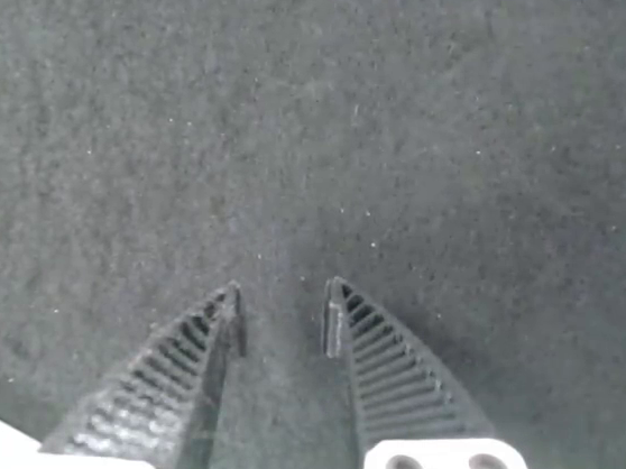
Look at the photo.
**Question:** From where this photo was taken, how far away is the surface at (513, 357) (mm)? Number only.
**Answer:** 132

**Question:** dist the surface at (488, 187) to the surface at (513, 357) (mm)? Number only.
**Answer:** 44

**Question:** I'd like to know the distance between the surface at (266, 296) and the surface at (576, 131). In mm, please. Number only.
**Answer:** 92

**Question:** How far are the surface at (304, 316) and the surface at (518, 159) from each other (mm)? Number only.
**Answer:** 70

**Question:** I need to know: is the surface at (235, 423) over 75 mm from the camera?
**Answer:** Yes

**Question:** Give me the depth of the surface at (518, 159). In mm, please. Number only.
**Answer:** 135

